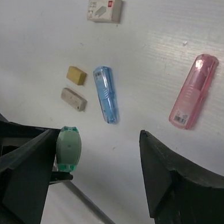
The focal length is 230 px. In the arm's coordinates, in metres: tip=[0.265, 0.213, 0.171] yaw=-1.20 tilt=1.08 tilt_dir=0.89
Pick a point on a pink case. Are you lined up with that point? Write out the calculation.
Pink case: pixel (193, 91)
Spot straight below the gripper: (97, 135)
Error right in the picture ≈ 0.007 m
Error up in the picture ≈ 0.036 m
Picture right, in the arm's axes = (cos(yaw), sin(yaw)) = (cos(-1.20), sin(-1.20)) = (0.362, -0.932)
Picture up, in the arm's axes = (-sin(yaw), cos(yaw)) = (0.932, 0.362)
Move = error right * picture right + error up * picture up = 0.007 * (0.362, -0.932) + 0.036 * (0.932, 0.362) = (0.036, 0.007) m
Target = tip + move = (0.265, 0.213) + (0.036, 0.007) = (0.301, 0.220) m
Distance to move = sqrt(0.036^2 + 0.007^2) = 0.037 m
Lined up (within 0.02 m)? 0.037 >= 0.02, so no
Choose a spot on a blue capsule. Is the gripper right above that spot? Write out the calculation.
Blue capsule: pixel (106, 94)
Spot straight below the gripper: (97, 135)
Error right in the picture ≈ -0.118 m (as if seen from straight overhead; perspective puts the point's pixel right of the landing spot)
Error up in the picture ≈ 0.036 m
Picture right, in the arm's axes = (cos(yaw), sin(yaw)) = (cos(-1.20), sin(-1.20)) = (0.362, -0.932)
Picture up, in the arm's axes = (-sin(yaw), cos(yaw)) = (0.932, 0.362)
Move = error right * picture right + error up * picture up = -0.118 * (0.362, -0.932) + 0.036 * (0.932, 0.362) = (-0.009, 0.123) m
Target = tip + move = (0.265, 0.213) + (-0.009, 0.123) = (0.256, 0.336) m
Distance to move = sqrt((-0.009)^2 + 0.123^2) = 0.123 m
Lined up (within 0.02 m)? 0.123 >= 0.02, so no
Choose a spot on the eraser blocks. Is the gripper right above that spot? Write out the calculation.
Eraser blocks: pixel (73, 99)
Spot straight below the gripper: (97, 135)
Error right in the picture ≈ -0.193 m
Error up in the picture ≈ 0.030 m
Picture right, in the arm's axes = (cos(yaw), sin(yaw)) = (cos(-1.20), sin(-1.20)) = (0.362, -0.932)
Picture up, in the arm's axes = (-sin(yaw), cos(yaw)) = (0.932, 0.362)
Move = error right * picture right + error up * picture up = -0.193 * (0.362, -0.932) + 0.030 * (0.932, 0.362) = (-0.042, 0.191) m
Target = tip + move = (0.265, 0.213) + (-0.042, 0.191) = (0.223, 0.404) m
Distance to move = sqrt((-0.042)^2 + 0.191^2) = 0.196 m
Lined up (within 0.02 m)? 0.196 >= 0.02, so no
